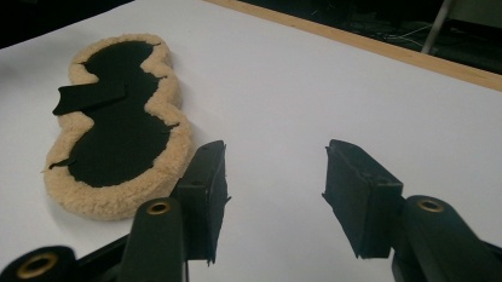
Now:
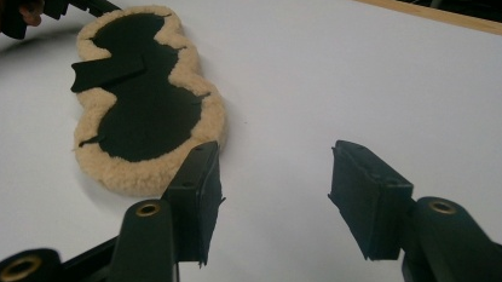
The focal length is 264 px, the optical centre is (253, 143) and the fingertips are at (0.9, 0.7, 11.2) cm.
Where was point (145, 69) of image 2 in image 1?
[126, 96]
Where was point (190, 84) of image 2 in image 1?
[163, 113]
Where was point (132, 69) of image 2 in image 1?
[113, 95]
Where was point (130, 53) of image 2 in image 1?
[114, 80]
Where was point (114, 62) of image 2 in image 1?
[98, 87]
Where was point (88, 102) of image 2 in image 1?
[66, 125]
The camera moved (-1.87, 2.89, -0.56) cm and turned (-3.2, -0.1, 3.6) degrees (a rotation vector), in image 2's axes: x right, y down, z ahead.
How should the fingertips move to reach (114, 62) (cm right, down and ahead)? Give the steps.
Match in image 1: (98, 87)
Lens distortion: small
With the camera's turn undone = (98, 87) rotated by (3.2, 0.1, -3.6) degrees = (93, 81)
Parallax in x = 93 - 114 = -21 px
Pixels from centre = 93 - 253 = -160 px
Depth = (focal length * move right - pixels from centre * move ahead) / parallax = (264 * (-1.87) - (-160) * (-0.56)) / (-21) = (-493.68 - 89.6) / (-21) = -583.28 / (-21) = 27.8 cm
Right of the camera ≈ -14.8 cm
Down from the camera ≈ -8.7 cm
Offset = (right, down, depth) - fingertips = (-14.8, -8.7, 27.8) - (0.9, 0.7, 11.2) = (-15.7, -9.4, 16.6) cm
Is that point where the fingertips would close? no
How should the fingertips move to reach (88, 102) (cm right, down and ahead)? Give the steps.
Match in image 1: (66, 125)
Lens distortion: small
With the camera's turn undone = (66, 125) rotated by (3.2, 0.1, -3.6) degrees = (65, 122)
Parallax in x = 65 - 88 = -23 px
Pixels from centre = 65 - 253 = -188 px
Depth = (focal length * move right - pixels from centre * move ahead) / parallax = (264 * (-1.87) - (-188) * (-0.56)) / (-23) = (-493.68 - 105.28) / (-23) = -598.96 / (-23) = 26.0 cm
Right of the camera ≈ -16.4 cm
Down from the camera ≈ -4.1 cm
Offset = (right, down, depth) - fingertips = (-16.4, -4.1, 26.0) - (0.9, 0.7, 11.2) = (-17.3, -4.8, 14.8) cm
Is that point where the fingertips would close? no
